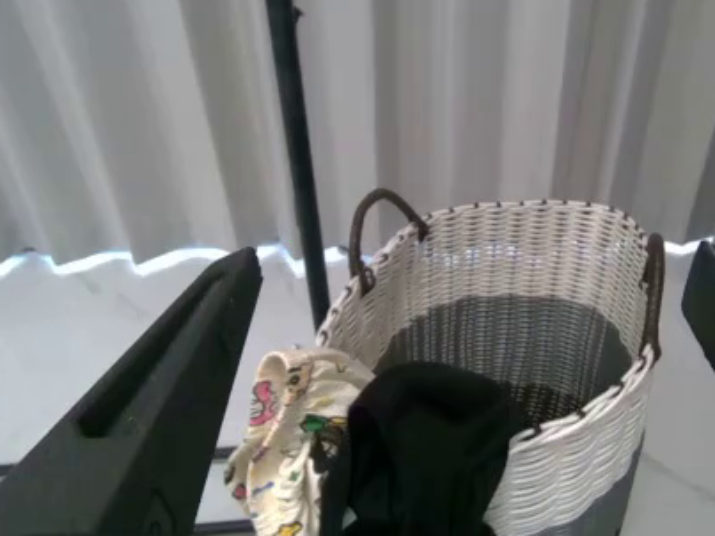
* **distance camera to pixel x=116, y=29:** 1181 millimeters
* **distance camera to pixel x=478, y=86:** 1180 millimeters
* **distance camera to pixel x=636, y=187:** 1194 millimeters
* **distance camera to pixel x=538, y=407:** 886 millimeters
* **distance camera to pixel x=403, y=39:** 1168 millimeters
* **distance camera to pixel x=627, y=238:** 711 millimeters
